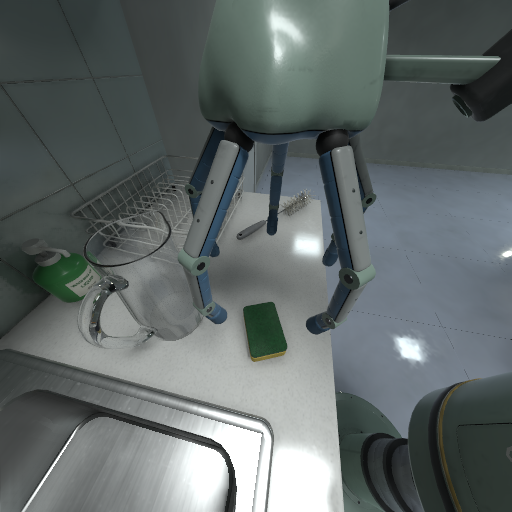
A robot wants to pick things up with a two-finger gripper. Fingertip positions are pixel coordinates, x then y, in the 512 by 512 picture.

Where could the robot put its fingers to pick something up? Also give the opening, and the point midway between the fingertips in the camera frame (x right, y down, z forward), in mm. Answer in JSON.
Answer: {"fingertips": [[241, 336], [284, 327]], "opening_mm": 87, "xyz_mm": [14, 147, 356]}

